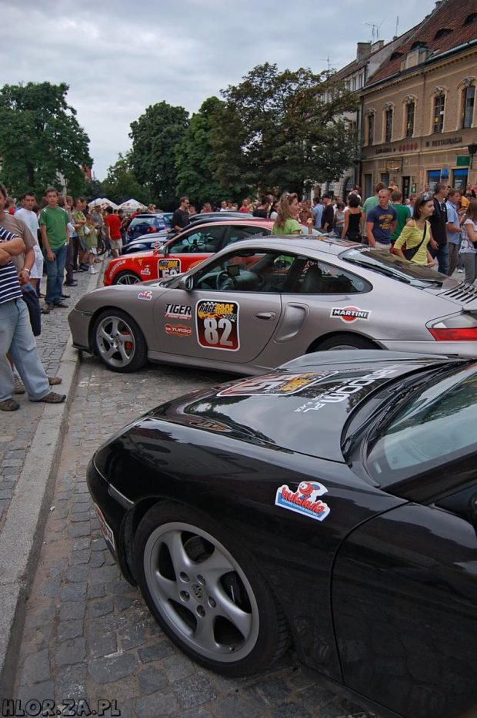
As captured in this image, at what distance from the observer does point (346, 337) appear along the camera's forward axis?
4891 millimetres

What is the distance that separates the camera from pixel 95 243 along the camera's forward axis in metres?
15.8

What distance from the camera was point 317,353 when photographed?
12.1ft

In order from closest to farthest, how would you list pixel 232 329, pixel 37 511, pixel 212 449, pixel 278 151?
pixel 212 449 < pixel 37 511 < pixel 232 329 < pixel 278 151

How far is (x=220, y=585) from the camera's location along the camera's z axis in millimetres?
2131

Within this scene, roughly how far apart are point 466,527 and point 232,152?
42.2 meters

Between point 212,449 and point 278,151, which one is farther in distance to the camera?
point 278,151

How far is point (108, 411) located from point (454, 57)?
36.0 metres

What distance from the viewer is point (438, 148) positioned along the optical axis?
117 feet

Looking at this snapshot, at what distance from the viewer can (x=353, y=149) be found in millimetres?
41281

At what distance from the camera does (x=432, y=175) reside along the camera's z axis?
3672 centimetres

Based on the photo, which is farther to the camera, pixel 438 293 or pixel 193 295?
pixel 193 295

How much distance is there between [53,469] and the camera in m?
3.88

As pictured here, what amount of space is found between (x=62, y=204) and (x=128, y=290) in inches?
239

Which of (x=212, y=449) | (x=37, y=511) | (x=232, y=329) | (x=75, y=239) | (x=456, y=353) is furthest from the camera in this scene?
(x=75, y=239)

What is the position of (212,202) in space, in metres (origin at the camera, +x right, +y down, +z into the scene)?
(-2.29, -13.89, 50.66)

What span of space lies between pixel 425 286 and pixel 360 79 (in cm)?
4757

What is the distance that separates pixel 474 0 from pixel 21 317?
136 ft

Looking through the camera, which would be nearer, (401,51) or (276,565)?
(276,565)

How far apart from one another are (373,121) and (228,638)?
47.3 meters

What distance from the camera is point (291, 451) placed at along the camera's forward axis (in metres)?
2.08

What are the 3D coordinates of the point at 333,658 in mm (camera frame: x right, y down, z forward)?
(303, 952, 1818)

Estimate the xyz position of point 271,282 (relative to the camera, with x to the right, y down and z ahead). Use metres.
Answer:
(0.31, -0.72, 5.36)
